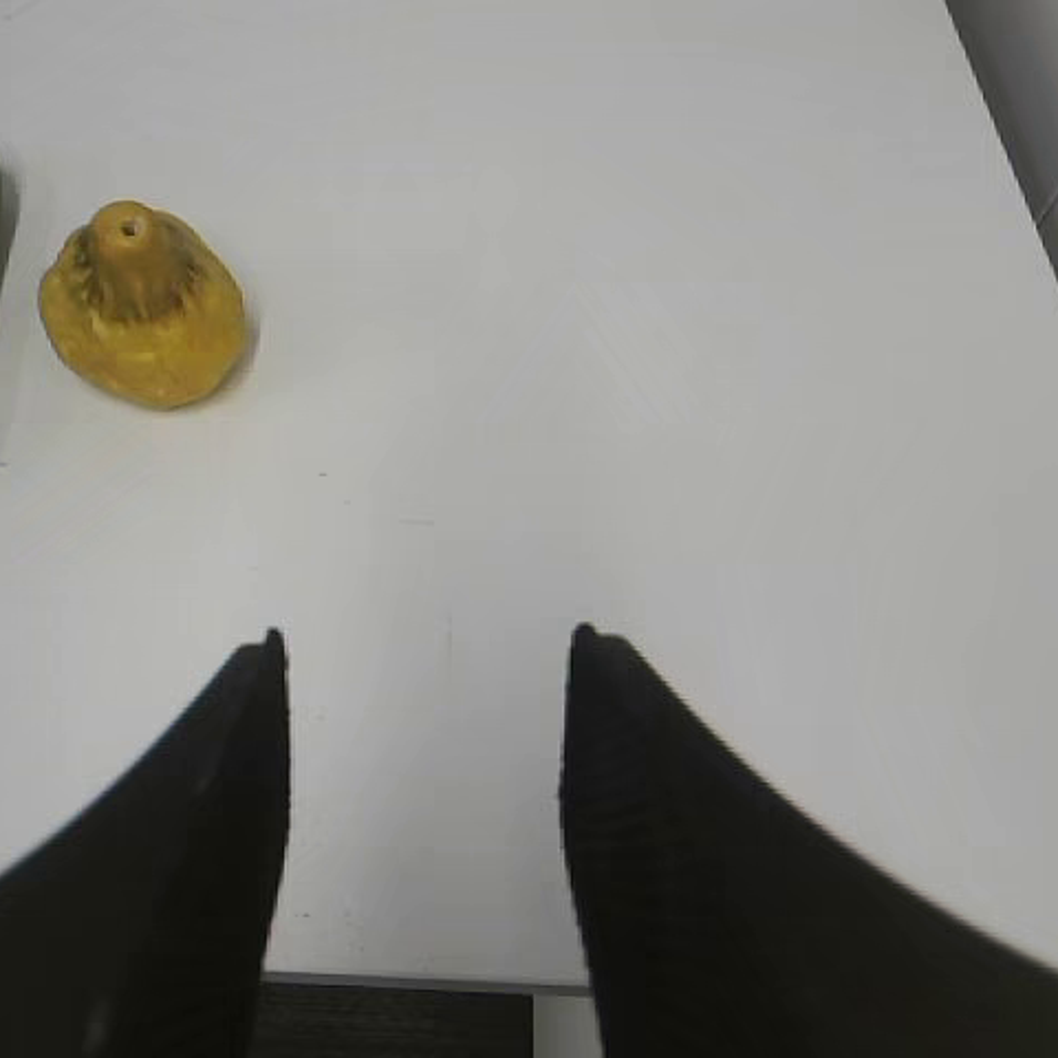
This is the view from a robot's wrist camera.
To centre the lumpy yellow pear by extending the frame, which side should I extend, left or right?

left

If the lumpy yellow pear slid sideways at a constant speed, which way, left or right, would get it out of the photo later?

right

